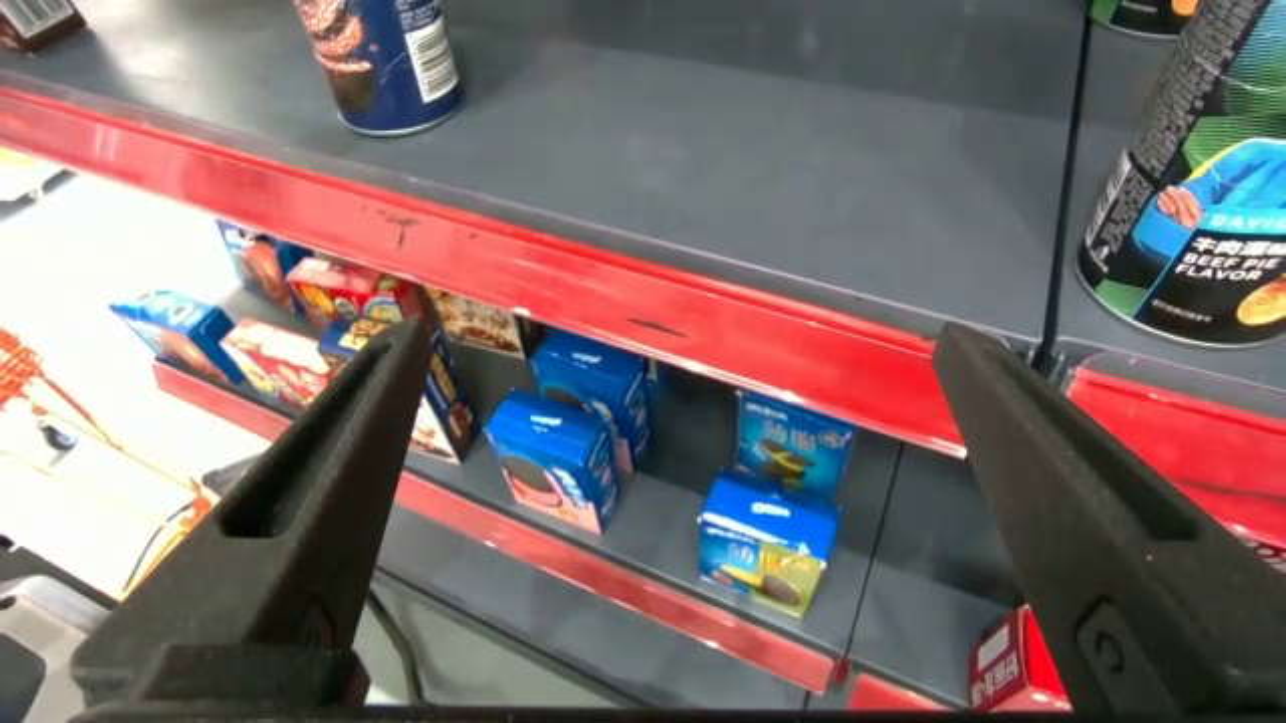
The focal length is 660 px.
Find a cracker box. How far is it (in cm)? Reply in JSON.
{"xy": [551, 440], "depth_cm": 53.7}
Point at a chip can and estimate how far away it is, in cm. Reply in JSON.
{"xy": [382, 47], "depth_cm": 29.7}
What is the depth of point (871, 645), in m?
0.536
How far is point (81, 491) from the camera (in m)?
1.381
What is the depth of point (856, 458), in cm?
64.0
